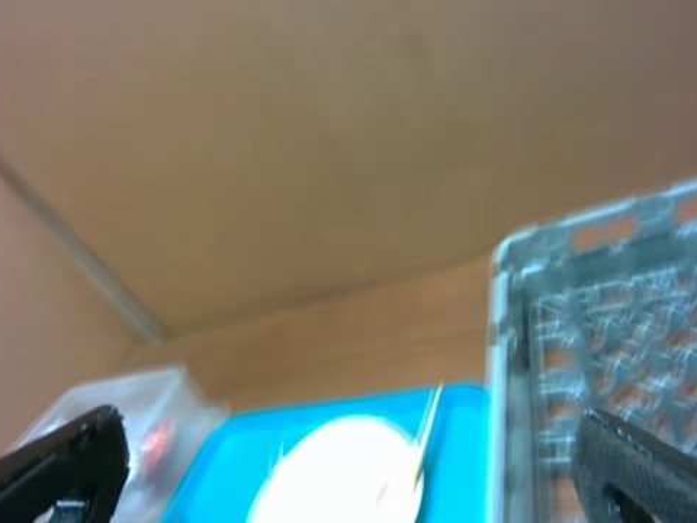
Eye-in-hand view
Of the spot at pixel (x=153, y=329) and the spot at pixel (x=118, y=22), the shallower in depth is the spot at pixel (x=118, y=22).
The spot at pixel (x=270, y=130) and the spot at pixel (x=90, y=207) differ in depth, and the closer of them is the spot at pixel (x=270, y=130).
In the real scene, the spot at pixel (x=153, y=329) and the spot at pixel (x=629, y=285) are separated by 95.8cm, point to point.
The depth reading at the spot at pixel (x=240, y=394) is 73.4cm.
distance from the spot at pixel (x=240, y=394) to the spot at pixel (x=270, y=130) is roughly 40.4cm
